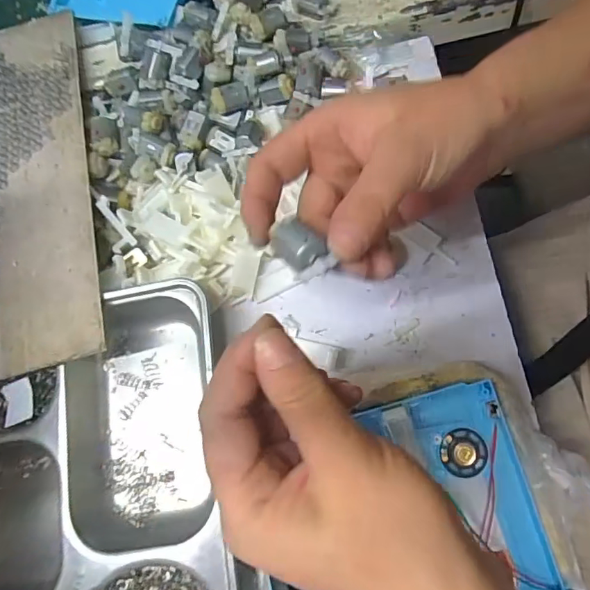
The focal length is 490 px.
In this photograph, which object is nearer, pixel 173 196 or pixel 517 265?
pixel 173 196

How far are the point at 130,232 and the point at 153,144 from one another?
70 millimetres

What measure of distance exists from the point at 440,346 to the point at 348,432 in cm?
19.3

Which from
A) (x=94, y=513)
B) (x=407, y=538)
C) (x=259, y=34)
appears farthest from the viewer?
(x=259, y=34)

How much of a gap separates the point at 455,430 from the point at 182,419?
0.191 metres

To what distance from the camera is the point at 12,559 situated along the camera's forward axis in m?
0.360

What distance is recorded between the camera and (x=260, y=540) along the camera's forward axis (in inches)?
6.80

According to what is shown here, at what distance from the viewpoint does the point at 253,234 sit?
227 mm

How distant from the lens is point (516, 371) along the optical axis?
333mm

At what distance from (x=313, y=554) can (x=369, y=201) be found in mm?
136

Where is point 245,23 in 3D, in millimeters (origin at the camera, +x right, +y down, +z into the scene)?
(-40, -224, 405)

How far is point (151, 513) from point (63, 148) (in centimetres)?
27.9

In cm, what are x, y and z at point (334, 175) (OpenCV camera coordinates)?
(2.1, -6.0, 24.6)

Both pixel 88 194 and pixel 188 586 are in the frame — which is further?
pixel 88 194

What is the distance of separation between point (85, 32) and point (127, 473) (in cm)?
36.7

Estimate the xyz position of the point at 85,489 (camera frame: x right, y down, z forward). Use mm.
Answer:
(-141, 132, 351)

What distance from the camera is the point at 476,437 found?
0.974ft

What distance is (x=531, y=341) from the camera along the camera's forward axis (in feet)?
1.310

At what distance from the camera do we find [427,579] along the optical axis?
163mm

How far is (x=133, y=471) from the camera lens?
360 millimetres

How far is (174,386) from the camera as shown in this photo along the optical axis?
1.221ft

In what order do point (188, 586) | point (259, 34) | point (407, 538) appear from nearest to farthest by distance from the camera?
point (407, 538) < point (188, 586) < point (259, 34)
